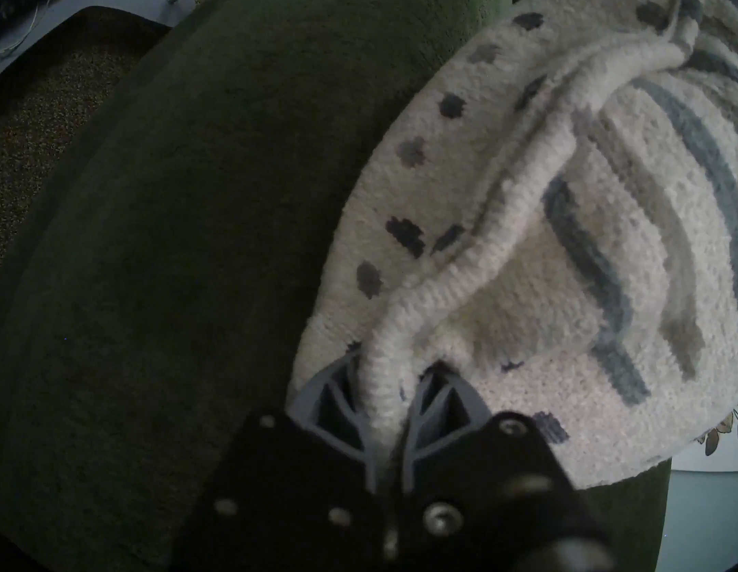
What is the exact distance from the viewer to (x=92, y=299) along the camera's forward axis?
0.118m

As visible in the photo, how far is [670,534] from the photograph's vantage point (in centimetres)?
65.0

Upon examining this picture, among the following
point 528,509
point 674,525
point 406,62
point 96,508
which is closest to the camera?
point 528,509

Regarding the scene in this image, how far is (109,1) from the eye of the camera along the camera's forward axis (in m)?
0.330

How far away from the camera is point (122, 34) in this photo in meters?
0.403

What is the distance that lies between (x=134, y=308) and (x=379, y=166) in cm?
10.3

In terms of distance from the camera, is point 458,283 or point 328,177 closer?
point 458,283

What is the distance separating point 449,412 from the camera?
0.089m

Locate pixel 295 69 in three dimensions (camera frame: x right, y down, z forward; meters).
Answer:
(-0.040, -0.115, 0.165)

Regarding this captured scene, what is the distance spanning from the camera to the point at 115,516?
0.293 feet

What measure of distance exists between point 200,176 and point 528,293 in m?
0.137

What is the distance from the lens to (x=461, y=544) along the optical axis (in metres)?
0.049

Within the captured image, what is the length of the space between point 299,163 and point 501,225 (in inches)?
4.00

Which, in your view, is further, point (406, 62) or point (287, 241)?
point (406, 62)

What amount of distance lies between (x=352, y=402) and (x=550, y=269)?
0.066 m

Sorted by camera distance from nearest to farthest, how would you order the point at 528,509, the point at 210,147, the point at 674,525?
1. the point at 528,509
2. the point at 210,147
3. the point at 674,525

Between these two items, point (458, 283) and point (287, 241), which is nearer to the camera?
point (458, 283)

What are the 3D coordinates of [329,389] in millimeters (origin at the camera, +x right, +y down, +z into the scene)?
(-11, 28, 91)

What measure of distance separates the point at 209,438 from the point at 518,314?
0.338 ft

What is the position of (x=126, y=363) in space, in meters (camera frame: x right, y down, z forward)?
(-0.083, 0.027, 0.108)

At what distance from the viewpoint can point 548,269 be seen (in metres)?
0.088

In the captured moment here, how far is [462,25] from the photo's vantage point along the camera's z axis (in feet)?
0.821
